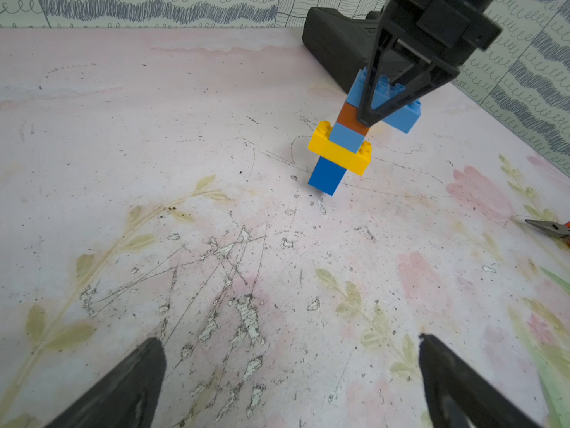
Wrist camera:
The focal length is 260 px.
ok so the spot at pixel (505, 204) and the spot at pixel (262, 298), which one is further away from the camera in this shot Answer: the spot at pixel (505, 204)
Please tell me whether the spot at pixel (356, 60) or the spot at pixel (273, 171) is farther from the camera. Answer: the spot at pixel (356, 60)
Depth estimate for the spot at pixel (172, 90), please. Round it. Answer: 37 centimeters
Report the depth value at the spot at pixel (498, 180). Round it. Answer: 42 centimeters
